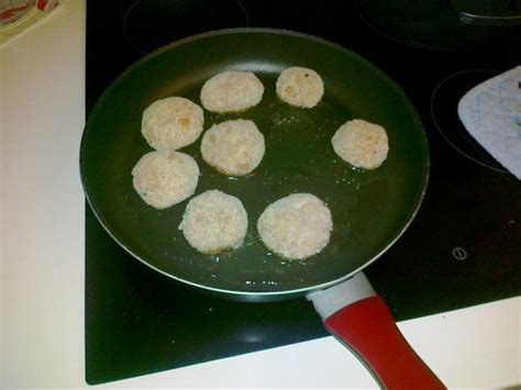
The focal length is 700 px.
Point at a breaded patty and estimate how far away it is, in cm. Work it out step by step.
Pixel: (296, 226)
Edge pixels: (258, 232), (331, 220)
Size in the image = √((331 - 258)² + (232 - 220)²) = 74 px
Real size ≈ 6.2 cm
Distance from the camera = focal length × real size / size in the image = 700 × 6.2 / 74 = 58.6 cm
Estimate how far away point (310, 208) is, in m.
0.597
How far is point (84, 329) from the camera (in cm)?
55.6
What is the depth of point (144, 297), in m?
0.567
